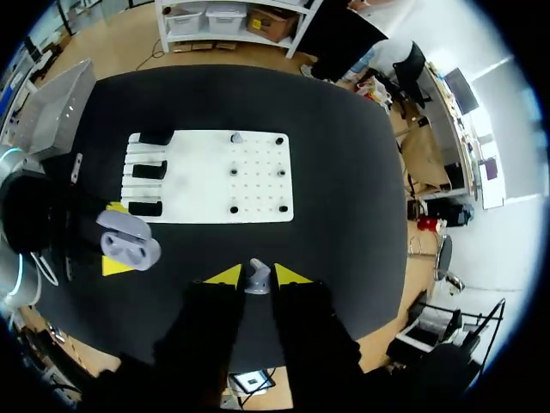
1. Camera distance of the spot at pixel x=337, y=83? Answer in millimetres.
About 1355 millimetres
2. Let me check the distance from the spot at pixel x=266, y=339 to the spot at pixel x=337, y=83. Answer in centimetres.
About 187.0 centimetres
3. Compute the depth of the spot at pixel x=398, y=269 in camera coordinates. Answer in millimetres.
About 368 millimetres
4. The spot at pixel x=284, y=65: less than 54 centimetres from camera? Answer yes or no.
No
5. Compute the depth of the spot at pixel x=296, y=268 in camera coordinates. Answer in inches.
About 11.8 inches
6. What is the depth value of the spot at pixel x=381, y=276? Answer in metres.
About 0.349 metres
